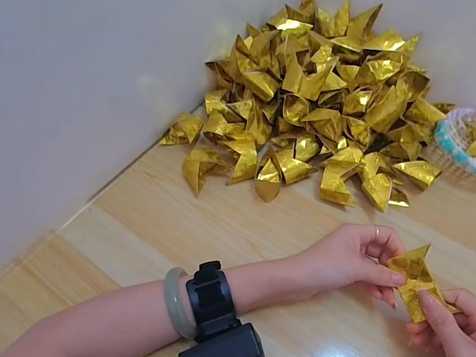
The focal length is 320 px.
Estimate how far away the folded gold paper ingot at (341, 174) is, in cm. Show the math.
Endpoints: (349, 146), (338, 205)
Actual span ≈ 7.6 cm
Span in the image = √((349 - 338)² + (205 - 146)²) = 60 px
Depth = focal length × actual span / span in the image = 320 × 7.6 / 60 = 40.5 cm
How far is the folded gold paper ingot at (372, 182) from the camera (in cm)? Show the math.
Endpoints: (367, 154), (384, 212)
Actual span ≈ 7.6 cm
Span in the image = √((384 - 367)² + (212 - 154)²) = 60 px
Depth = focal length × actual span / span in the image = 320 × 7.6 / 60 = 40.5 cm
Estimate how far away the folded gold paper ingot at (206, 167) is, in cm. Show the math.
Endpoints: (191, 190), (229, 163)
Actual span ≈ 5.9 cm
Span in the image = √((229 - 191)² + (190 - 163)²) = 47 px
Depth = focal length × actual span / span in the image = 320 × 5.9 / 47 = 40.2 cm
